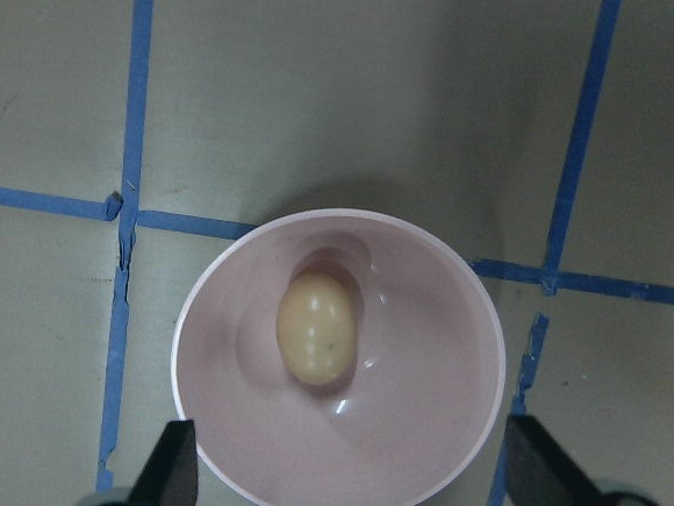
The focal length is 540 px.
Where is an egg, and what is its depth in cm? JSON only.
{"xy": [316, 320], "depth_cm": 26.9}
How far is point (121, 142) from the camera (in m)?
0.286
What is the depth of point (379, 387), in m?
0.299
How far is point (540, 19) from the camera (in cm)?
27.3
